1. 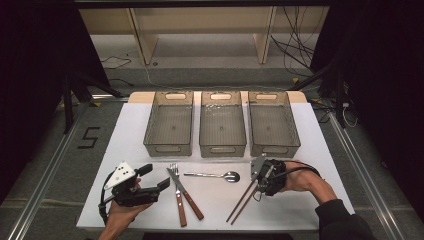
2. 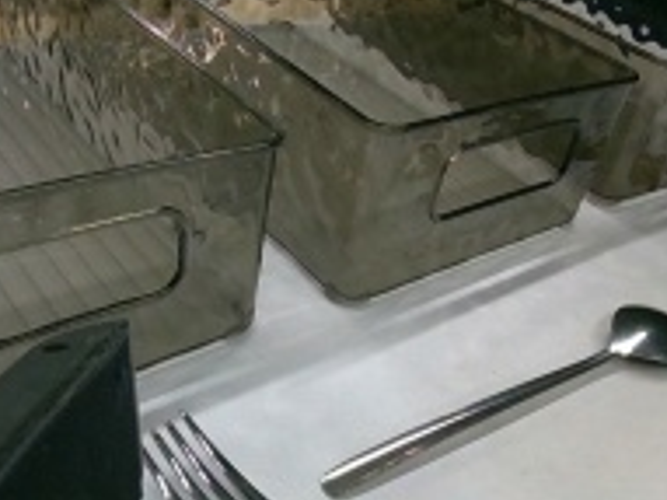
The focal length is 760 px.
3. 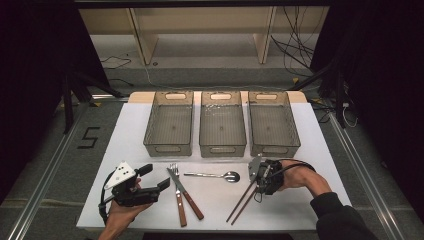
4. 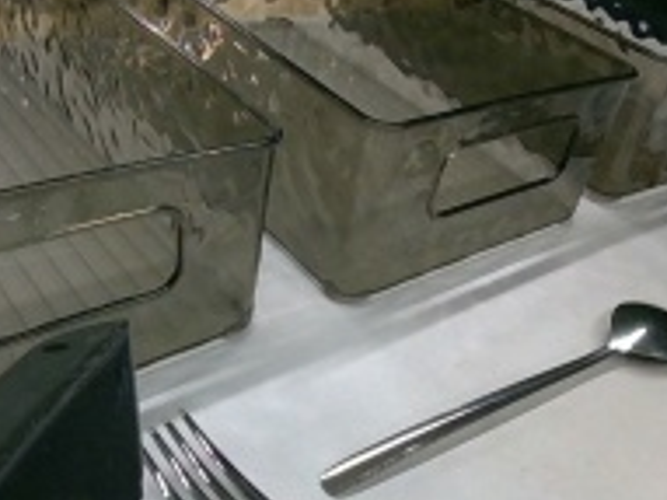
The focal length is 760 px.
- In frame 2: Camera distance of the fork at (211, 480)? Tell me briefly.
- The fork at (211, 480) sits 21.6 centimetres from the camera.
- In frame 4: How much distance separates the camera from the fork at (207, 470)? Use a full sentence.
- The range from the camera to the fork at (207, 470) is 21.9 centimetres.
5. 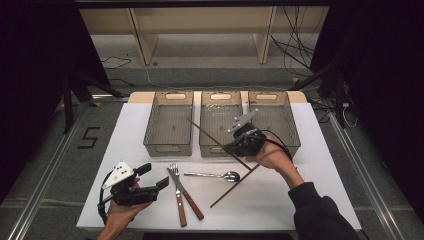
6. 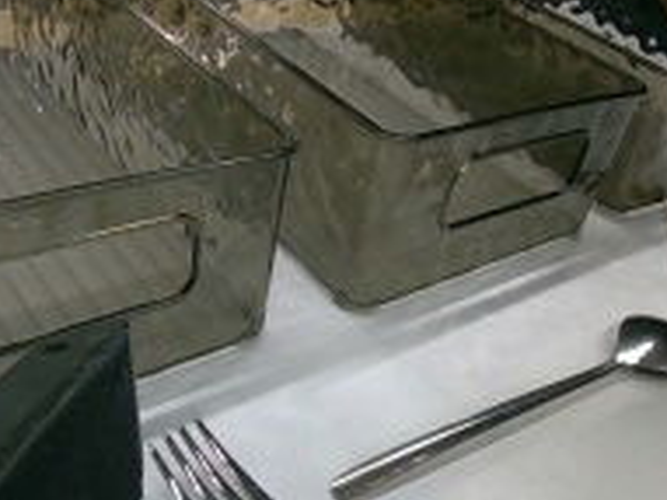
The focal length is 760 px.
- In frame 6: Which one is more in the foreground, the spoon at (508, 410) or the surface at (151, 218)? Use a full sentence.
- Looking at the spoon at (508, 410) and the surface at (151, 218), the camera sits closer to the surface at (151, 218).
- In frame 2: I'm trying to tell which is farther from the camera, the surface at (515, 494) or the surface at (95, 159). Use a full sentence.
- Depth comparison of the surface at (515, 494) and the surface at (95, 159): the farther is the surface at (95, 159).
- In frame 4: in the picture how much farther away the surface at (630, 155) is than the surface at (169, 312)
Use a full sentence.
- With the surface at (169, 312) set to zero depth, the surface at (630, 155) sits at 13.6 centimetres.
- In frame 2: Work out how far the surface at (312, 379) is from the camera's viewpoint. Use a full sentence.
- The surface at (312, 379) lies at roughly 25.7 centimetres from the camera.
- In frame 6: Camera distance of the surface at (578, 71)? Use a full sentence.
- Looking through the camera, the surface at (578, 71) is about 35.6 centimetres away.
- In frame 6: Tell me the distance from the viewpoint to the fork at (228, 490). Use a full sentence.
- The distance between the lens and the fork at (228, 490) is 21.6 centimetres.
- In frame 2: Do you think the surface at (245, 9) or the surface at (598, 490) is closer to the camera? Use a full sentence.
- Weighing the surface at (245, 9) against the surface at (598, 490) for camera distance, the nearer is the surface at (598, 490).
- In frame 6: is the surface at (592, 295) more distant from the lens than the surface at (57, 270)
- Yes
